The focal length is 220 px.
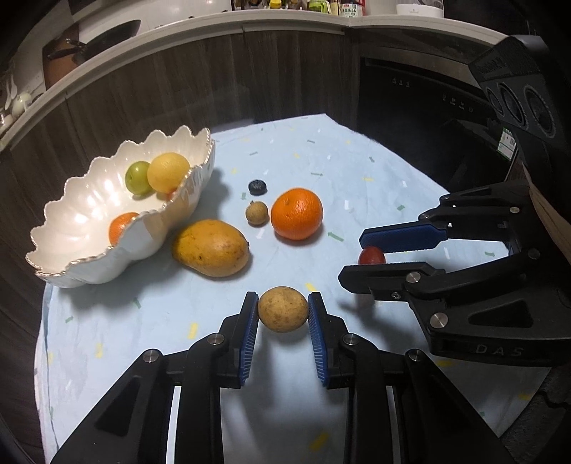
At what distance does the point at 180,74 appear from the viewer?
444mm

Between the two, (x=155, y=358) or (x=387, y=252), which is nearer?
(x=155, y=358)

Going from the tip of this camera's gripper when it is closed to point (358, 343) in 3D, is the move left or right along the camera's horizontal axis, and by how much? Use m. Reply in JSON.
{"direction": "right", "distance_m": 0.029}

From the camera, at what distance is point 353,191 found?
24.3 centimetres

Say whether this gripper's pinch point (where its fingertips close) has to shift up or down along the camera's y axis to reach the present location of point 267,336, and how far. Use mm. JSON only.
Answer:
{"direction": "down", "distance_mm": 29}

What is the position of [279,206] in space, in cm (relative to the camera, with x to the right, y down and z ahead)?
(-0.3, -3.1, 18.6)

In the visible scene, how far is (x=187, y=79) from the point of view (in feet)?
1.531

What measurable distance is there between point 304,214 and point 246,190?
11.2 cm

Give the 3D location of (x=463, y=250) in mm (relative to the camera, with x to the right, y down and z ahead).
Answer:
(186, 7, 170)

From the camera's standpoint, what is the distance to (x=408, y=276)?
88mm

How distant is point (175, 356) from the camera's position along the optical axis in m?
0.070

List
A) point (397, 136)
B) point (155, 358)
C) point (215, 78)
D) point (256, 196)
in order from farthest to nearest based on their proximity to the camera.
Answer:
point (397, 136)
point (215, 78)
point (256, 196)
point (155, 358)

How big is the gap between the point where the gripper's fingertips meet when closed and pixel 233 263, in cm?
5.3

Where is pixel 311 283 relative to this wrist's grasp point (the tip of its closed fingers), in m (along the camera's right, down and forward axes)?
(0.022, -0.004, 0.038)

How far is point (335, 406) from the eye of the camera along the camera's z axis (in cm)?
10.3

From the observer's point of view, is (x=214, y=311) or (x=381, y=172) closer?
(x=214, y=311)

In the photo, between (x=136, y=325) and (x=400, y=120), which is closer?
(x=136, y=325)

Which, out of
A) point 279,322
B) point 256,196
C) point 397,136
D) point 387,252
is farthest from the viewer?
point 397,136

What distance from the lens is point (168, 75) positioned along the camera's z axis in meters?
0.433

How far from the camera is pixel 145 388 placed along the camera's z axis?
0.048 metres

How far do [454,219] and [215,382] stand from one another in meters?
0.146

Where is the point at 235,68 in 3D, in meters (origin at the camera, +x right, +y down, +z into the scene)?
(-0.146, -0.527, 0.497)

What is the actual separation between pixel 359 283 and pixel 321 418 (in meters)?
0.086

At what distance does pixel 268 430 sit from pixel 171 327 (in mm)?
104

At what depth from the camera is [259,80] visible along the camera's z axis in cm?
55.3

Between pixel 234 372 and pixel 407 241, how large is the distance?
0.120 m

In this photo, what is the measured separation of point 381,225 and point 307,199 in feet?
0.271
